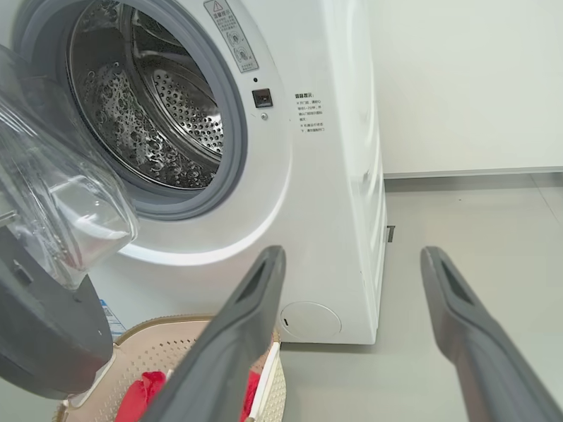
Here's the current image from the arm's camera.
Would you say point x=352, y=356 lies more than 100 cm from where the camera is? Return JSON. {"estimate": false}
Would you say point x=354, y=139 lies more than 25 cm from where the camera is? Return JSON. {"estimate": true}
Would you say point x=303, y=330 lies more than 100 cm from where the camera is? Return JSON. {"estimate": false}
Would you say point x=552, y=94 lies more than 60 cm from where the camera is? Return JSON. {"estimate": true}
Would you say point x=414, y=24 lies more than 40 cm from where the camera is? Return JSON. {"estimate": true}
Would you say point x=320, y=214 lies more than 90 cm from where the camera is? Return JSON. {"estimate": false}
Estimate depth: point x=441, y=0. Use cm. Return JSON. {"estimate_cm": 82.5}
